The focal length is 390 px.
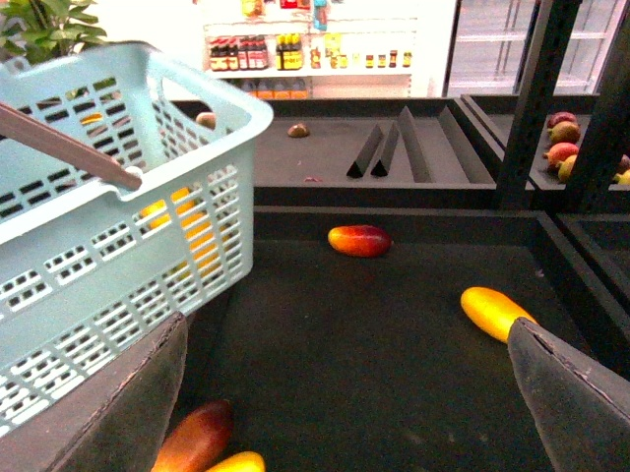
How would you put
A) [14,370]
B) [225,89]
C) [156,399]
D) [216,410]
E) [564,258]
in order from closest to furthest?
[156,399], [14,370], [225,89], [216,410], [564,258]

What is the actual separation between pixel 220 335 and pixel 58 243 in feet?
1.331

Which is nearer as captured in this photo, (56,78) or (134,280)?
(134,280)

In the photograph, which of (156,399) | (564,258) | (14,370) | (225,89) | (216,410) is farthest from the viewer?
(564,258)

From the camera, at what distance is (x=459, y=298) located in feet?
2.253

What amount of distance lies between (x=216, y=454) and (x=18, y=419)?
0.210 m

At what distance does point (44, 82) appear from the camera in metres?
0.430

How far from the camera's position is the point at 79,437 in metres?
0.061

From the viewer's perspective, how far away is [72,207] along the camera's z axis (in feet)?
0.800

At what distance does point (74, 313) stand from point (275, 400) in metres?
0.311

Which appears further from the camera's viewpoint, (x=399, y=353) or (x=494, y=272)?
(x=494, y=272)

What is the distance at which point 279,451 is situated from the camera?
472mm

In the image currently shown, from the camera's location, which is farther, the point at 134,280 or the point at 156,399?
the point at 134,280

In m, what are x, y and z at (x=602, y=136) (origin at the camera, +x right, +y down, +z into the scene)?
(0.534, -0.194, 0.721)

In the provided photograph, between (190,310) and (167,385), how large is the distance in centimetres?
33.4

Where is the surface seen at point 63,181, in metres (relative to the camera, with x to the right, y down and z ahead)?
(-0.298, -0.070, 0.459)

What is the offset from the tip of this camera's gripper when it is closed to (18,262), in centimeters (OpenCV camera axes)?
(-19.3, -0.9, 14.1)

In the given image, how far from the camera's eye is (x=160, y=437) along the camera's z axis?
87 millimetres

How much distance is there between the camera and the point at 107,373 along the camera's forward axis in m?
0.074

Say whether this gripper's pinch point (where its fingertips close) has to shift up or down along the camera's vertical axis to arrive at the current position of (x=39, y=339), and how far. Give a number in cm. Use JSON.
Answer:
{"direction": "down", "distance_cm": 5.2}

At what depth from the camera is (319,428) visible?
0.499 meters

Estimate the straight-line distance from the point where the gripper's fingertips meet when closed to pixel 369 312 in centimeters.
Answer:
57.9

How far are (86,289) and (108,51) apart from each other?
0.304 m

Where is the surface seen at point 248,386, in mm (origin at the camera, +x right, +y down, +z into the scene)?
(-94, 206, 550)

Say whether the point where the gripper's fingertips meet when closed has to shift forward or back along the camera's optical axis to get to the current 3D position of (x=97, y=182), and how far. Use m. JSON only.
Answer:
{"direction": "forward", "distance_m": 0.157}

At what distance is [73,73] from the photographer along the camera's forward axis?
1.444 feet
